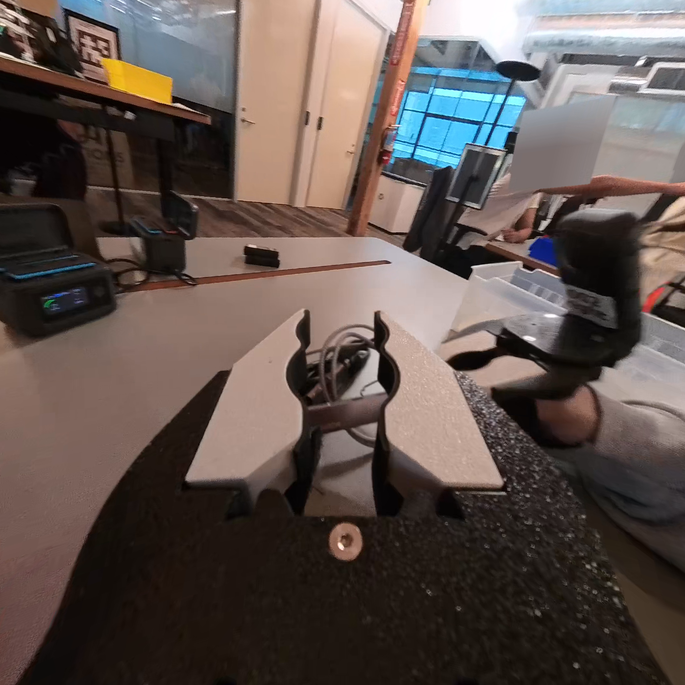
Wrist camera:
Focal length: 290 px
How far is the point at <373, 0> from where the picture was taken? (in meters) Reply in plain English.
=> The point at <373, 0> is at a depth of 3.612 meters.
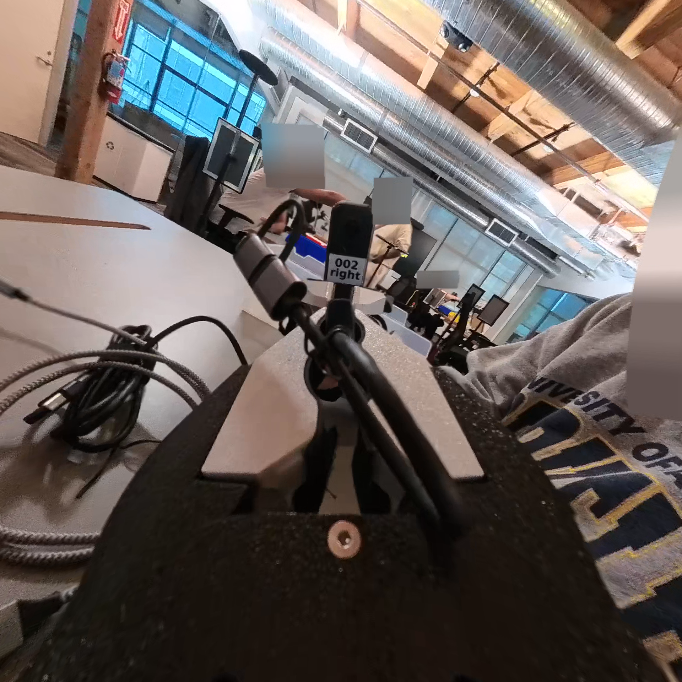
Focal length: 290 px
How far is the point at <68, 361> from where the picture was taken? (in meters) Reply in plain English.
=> The point at <68, 361> is at a depth of 0.193 meters.
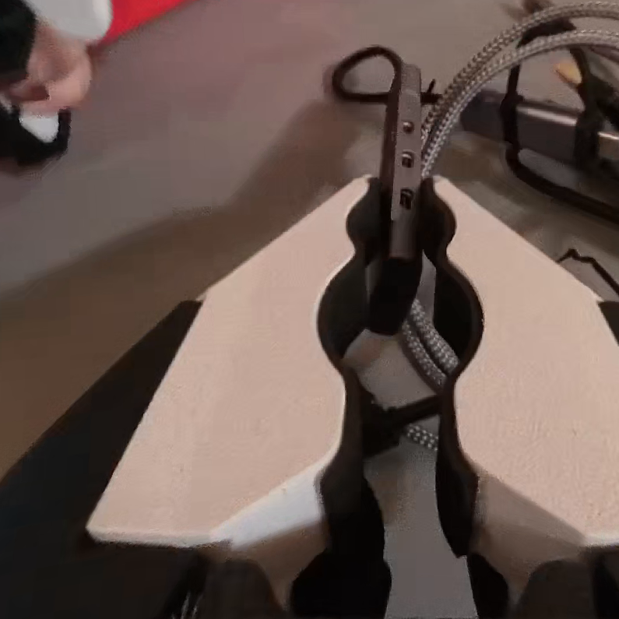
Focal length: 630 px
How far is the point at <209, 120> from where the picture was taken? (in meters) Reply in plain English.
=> The point at <209, 120> is at a depth of 0.264 meters.
